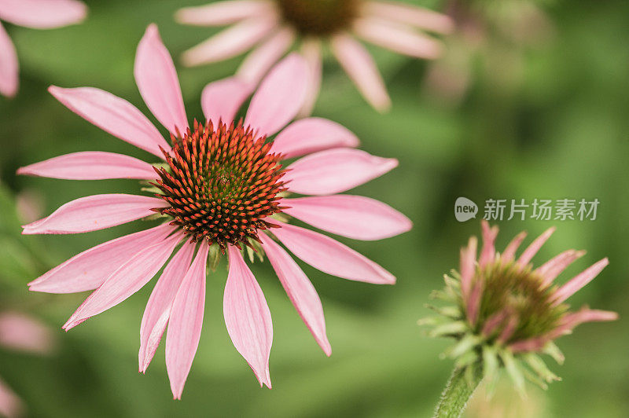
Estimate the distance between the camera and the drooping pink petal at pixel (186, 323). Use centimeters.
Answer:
22.7 cm
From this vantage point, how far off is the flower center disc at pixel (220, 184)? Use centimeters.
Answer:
25.3 cm
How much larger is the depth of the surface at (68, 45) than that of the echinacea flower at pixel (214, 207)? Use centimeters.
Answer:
6.8 cm
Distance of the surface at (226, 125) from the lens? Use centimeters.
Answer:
25.8 cm
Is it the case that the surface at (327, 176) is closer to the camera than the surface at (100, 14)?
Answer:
yep
